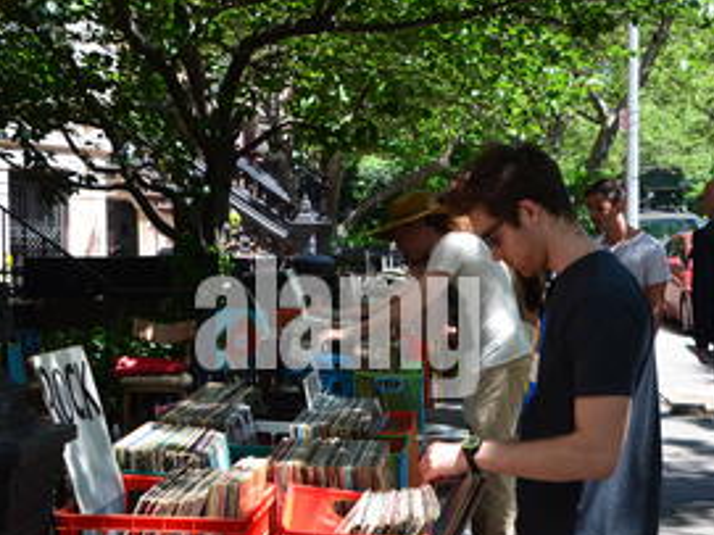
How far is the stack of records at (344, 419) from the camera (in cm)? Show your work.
Opposite edges: (295, 419), (386, 420)
Physical span ≈ 29.5 cm
Span in the image = √((386 − 295)² + (420 − 419)²) = 91 px
Focal length ≈ 1200 px
Depth = focal length × physical span / span in the image = 1200 × 29.5 / 91 = 389.0 cm
